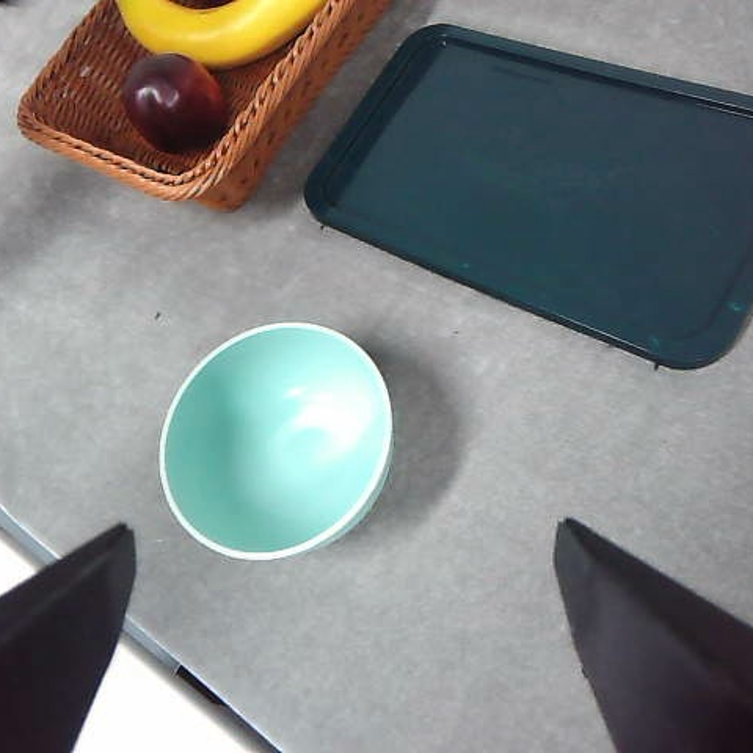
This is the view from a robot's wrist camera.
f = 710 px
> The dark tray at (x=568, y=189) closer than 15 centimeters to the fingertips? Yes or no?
no
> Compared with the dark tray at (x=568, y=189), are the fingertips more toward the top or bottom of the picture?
bottom
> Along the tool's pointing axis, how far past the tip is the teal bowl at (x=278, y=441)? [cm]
25.1 centimeters
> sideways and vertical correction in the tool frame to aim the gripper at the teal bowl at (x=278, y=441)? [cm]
3.8 centimeters to the left, then 10.6 centimeters down
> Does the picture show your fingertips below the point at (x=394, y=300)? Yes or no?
yes
